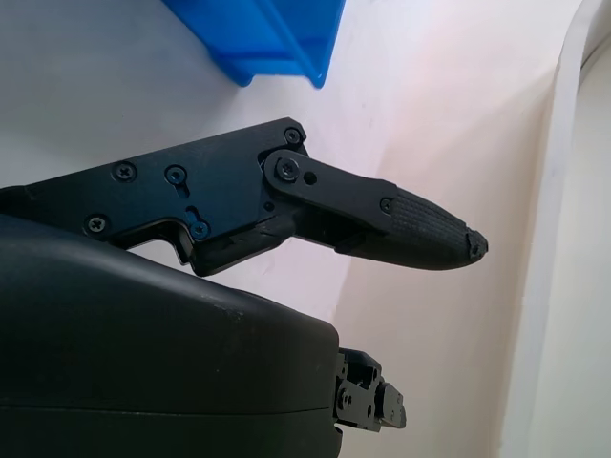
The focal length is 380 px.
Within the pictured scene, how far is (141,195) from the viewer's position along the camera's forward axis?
0.242ft

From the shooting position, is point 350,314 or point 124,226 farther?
point 350,314

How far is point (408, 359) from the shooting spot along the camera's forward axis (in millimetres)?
702

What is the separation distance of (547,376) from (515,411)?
21.6 centimetres

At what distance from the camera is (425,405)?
0.666m

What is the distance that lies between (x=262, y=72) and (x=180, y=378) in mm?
245

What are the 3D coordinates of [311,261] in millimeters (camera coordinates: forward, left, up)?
(481, 2, -41)

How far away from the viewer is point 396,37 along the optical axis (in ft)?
1.852

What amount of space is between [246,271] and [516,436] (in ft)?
1.367

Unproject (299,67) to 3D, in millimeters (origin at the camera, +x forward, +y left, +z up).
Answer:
(240, 9, 105)

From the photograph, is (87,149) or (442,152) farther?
(442,152)

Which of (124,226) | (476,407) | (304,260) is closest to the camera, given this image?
(124,226)

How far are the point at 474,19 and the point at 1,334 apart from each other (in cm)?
109.7

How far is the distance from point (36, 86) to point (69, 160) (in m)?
0.035

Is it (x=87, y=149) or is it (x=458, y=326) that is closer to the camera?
(x=87, y=149)

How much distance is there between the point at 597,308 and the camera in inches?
25.72

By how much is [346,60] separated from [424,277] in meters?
0.458

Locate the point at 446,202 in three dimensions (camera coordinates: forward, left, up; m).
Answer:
(0.799, -0.283, 0.058)

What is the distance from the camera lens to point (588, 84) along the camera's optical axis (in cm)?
77.8

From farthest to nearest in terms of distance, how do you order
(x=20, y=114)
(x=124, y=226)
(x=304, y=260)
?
(x=304, y=260) → (x=20, y=114) → (x=124, y=226)

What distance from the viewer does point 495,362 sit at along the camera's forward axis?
25.81 inches

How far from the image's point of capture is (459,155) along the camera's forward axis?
825 mm

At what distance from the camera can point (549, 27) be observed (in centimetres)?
83.9
